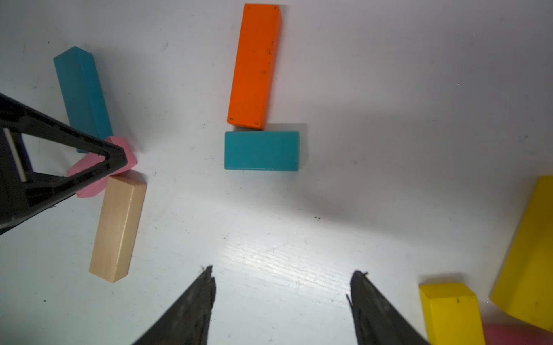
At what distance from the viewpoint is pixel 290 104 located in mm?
159

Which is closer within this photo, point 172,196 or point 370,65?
point 370,65

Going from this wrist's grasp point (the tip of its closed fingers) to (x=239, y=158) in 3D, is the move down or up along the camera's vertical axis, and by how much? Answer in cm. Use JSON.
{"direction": "up", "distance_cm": 6.1}

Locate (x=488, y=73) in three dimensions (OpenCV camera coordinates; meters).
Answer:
(0.152, -0.066, 0.139)

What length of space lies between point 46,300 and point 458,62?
16.79 inches

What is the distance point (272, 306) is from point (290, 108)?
0.513 ft

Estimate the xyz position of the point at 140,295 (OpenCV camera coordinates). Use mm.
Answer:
(-129, 110, 184)

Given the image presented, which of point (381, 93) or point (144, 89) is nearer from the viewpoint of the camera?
point (381, 93)

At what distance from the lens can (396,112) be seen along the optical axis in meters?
0.148

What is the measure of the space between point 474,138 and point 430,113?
3.4 centimetres

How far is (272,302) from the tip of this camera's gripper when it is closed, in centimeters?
8.9

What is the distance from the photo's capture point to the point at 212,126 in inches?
6.66

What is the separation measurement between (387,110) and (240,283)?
17.9 cm

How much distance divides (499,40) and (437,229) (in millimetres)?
133

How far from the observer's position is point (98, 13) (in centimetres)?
18.5

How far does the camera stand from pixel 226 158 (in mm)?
153

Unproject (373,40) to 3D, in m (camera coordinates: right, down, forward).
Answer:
(0.075, -0.094, 0.150)

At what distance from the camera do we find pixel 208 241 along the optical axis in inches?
6.79

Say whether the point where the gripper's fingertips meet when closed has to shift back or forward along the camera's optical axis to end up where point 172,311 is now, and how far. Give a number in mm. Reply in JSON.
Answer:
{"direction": "back", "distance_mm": 24}

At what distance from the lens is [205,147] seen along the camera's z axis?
6.72 inches

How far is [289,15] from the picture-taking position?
0.520 ft

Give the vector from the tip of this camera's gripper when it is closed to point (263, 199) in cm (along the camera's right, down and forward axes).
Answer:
(-1.6, -2.9, 7.0)

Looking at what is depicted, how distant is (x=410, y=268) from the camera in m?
0.149

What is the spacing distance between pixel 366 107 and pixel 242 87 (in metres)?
0.097

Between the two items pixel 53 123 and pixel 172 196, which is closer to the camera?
pixel 53 123
